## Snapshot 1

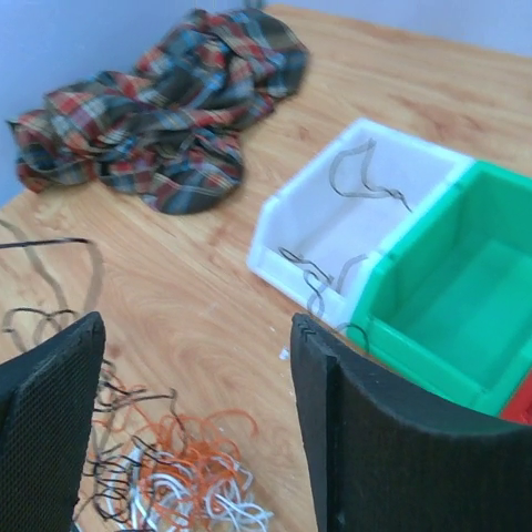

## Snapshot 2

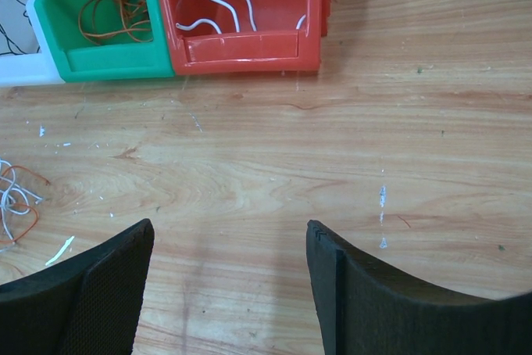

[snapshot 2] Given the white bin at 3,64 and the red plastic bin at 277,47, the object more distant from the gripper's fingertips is the white bin.
